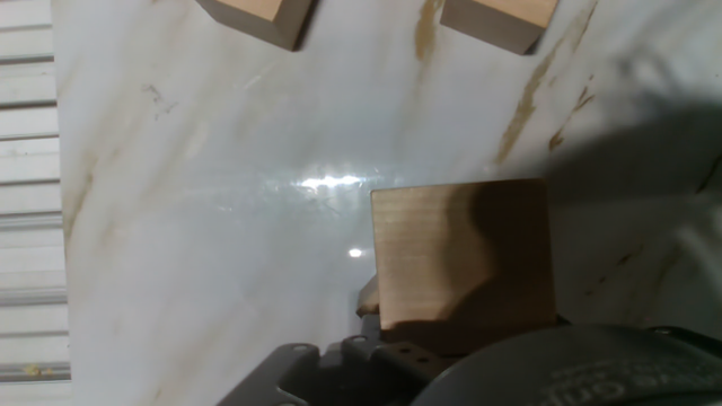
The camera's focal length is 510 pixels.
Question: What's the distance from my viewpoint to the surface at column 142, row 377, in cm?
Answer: 30.1

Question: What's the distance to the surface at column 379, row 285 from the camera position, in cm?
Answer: 18.0

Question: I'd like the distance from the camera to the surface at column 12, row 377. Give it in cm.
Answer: 30.5

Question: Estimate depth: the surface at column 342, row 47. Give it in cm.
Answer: 29.5

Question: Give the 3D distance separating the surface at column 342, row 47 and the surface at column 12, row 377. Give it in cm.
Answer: 27.7

